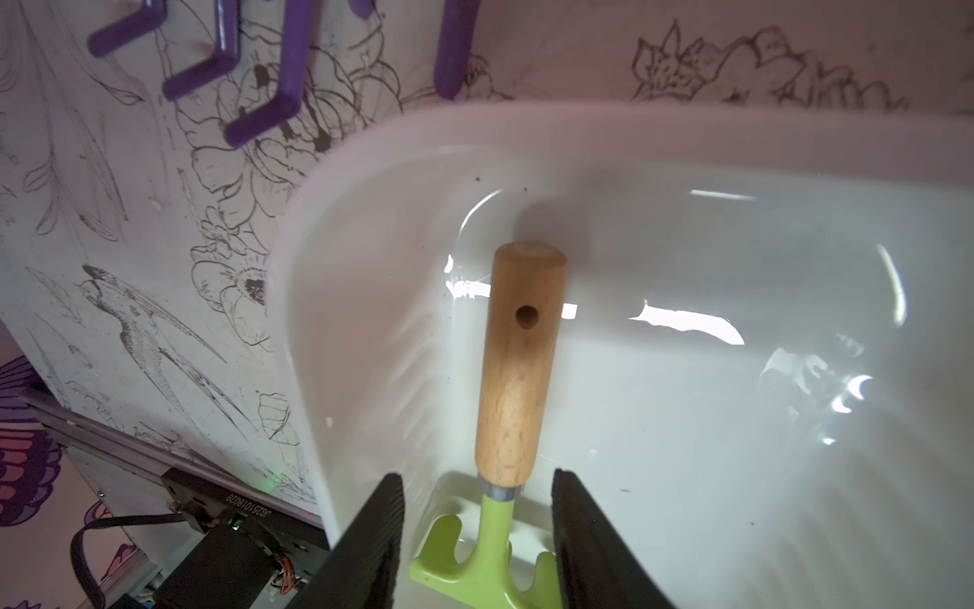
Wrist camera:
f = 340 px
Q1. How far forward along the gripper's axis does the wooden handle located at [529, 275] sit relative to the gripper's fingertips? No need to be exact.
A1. 3 cm

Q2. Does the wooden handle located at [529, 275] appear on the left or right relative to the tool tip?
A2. Right

